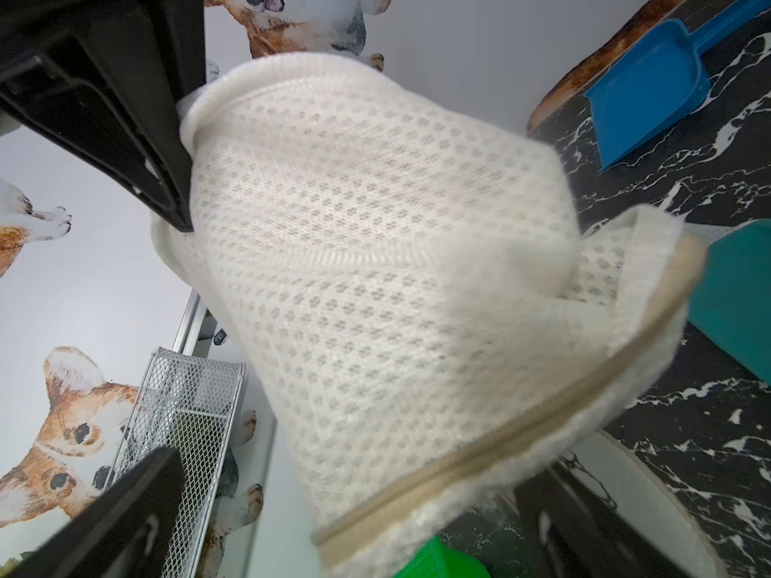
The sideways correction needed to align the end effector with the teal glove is 30 centimetres right.
